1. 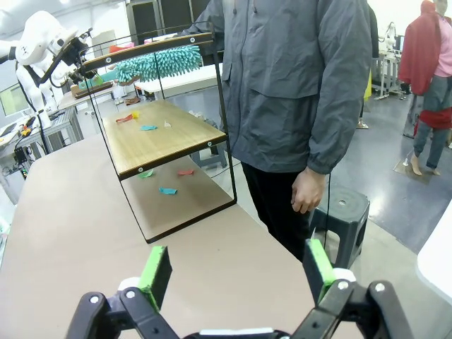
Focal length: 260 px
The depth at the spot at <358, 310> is 3.4 inches.
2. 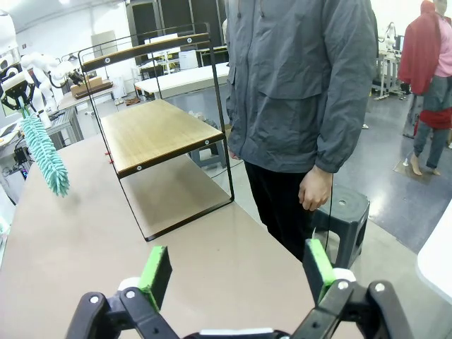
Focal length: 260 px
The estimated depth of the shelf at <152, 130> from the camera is 20.7 inches.
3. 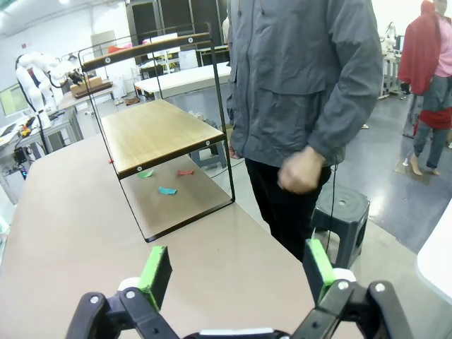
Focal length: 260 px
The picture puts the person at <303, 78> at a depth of 20.1 inches.
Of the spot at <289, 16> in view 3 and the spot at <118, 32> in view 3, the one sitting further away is the spot at <118, 32> in view 3.
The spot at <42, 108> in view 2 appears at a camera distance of 77.2 inches.
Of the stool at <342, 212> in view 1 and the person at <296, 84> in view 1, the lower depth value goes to the person.
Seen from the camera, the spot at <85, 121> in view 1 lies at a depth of 150.2 inches.
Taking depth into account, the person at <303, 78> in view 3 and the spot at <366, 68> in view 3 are 5.7 inches apart.
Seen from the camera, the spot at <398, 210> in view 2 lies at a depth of 55.9 inches.
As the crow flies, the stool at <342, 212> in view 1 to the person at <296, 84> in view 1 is 30.0 inches.
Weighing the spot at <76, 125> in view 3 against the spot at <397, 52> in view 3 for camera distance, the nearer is the spot at <76, 125> in view 3.
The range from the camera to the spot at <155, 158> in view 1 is 16.3 inches.
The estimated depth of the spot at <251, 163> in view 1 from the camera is 27.7 inches.
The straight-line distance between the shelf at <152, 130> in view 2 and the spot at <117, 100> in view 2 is 222.6 inches.
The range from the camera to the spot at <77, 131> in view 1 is 97.1 inches.
